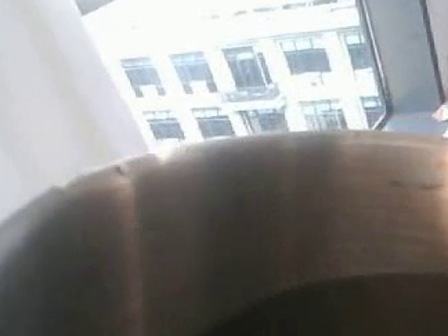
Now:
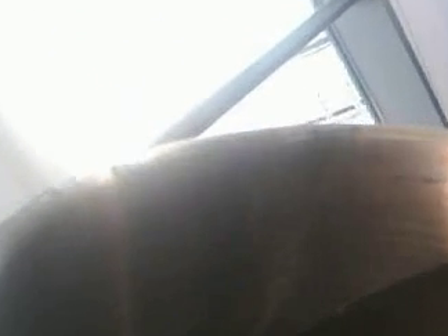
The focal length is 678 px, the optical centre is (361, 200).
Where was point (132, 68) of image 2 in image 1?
out of view
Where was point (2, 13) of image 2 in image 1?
out of view
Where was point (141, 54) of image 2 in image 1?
out of view
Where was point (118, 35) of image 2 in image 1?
out of view
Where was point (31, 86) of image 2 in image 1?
out of view
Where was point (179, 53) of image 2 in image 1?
out of view
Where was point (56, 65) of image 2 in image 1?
out of view
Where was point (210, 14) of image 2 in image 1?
out of view
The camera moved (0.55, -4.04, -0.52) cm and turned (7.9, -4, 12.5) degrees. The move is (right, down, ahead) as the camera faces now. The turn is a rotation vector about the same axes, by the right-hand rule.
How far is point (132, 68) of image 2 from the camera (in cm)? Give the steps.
Same point in image 1: out of view, so can't triangulate
Depth by eye ≈ 130.2 cm
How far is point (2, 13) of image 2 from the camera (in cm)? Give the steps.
Same point in image 1: out of view, so can't triangulate
Depth by eye ≈ 103.0 cm
